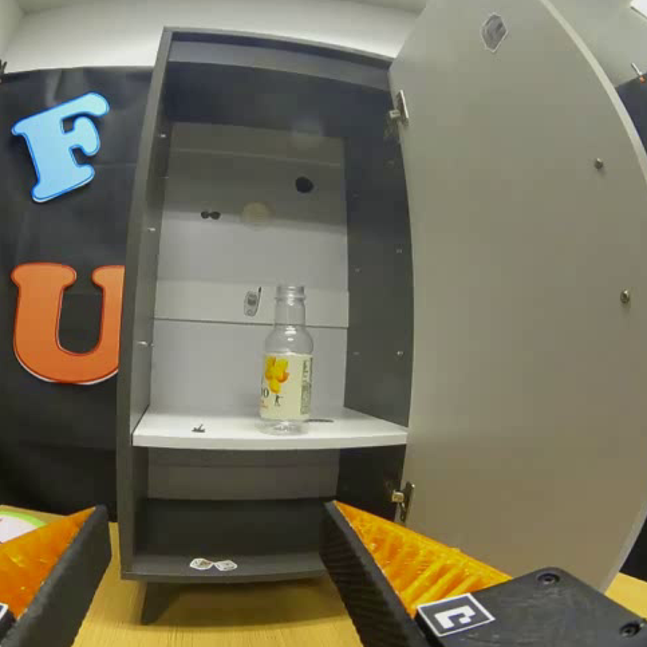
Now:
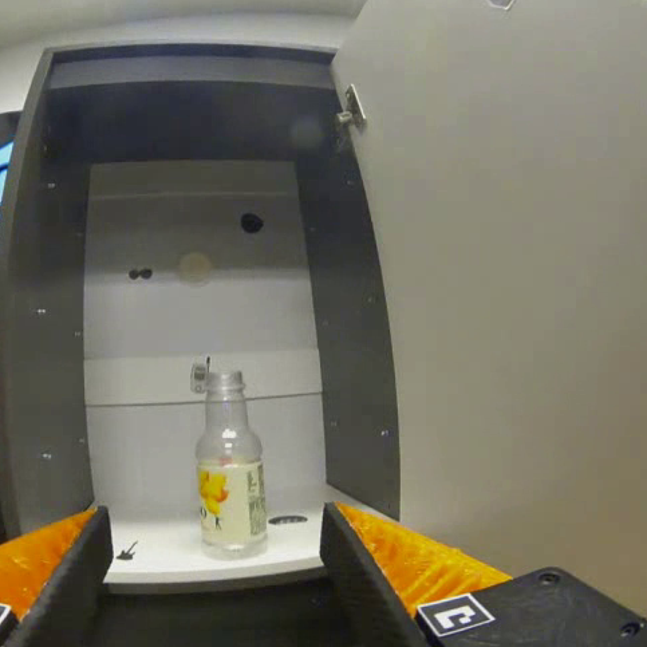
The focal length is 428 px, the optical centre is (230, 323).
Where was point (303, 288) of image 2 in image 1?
[341, 241]
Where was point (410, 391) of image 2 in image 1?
[420, 315]
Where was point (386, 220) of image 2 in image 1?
[416, 194]
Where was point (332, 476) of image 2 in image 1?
[350, 399]
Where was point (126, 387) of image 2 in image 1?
[189, 306]
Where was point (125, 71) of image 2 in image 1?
[230, 56]
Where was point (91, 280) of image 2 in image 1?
[168, 216]
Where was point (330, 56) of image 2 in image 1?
[388, 64]
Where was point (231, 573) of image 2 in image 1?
[282, 445]
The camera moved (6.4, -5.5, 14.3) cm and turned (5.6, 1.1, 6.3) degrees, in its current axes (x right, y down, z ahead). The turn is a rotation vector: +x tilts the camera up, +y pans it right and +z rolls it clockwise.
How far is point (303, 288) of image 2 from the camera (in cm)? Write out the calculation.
In image 1: (341, 241)
Lens distortion: too large to triangulate
Depth ≈ 63.8 cm
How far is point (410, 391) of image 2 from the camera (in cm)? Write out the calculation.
In image 1: (420, 315)
Lens distortion: too large to triangulate
Depth ≈ 34.1 cm
